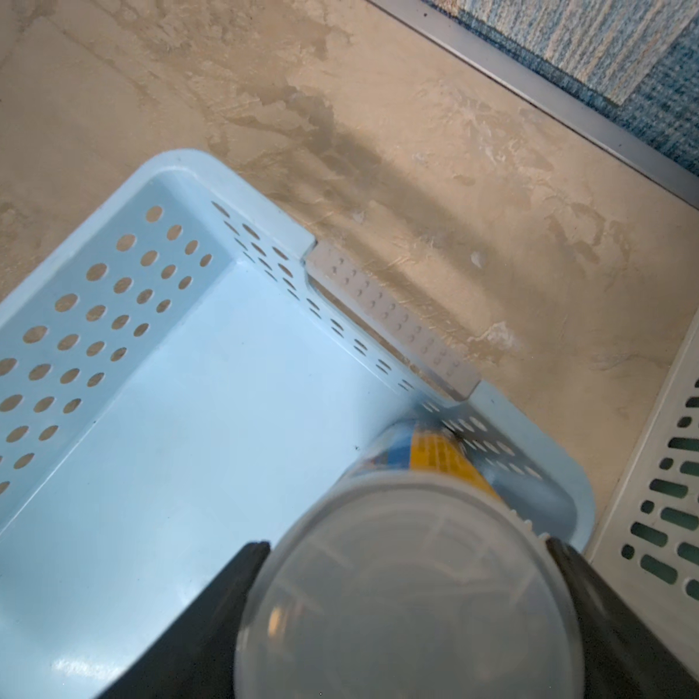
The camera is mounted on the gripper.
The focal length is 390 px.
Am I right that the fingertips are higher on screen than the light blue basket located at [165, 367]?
No.
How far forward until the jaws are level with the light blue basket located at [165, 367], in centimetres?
Something like 12.6 centimetres.
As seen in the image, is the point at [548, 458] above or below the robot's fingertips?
The point at [548, 458] appears above the robot's fingertips in the image.
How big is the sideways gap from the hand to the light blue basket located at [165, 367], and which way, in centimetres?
It comes to 13.6 centimetres to the left.
